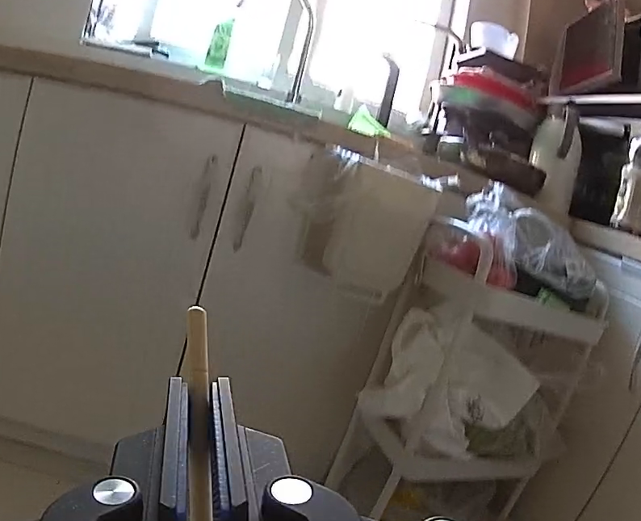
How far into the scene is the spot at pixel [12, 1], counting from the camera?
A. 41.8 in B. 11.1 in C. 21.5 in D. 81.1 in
A
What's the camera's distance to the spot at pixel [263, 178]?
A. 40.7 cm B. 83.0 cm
B
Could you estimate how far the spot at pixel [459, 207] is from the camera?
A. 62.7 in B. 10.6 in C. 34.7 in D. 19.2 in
C
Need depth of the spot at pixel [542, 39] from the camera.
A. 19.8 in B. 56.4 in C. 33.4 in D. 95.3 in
B
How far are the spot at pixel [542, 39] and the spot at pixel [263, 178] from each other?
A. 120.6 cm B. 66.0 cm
A
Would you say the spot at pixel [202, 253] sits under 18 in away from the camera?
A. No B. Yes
A
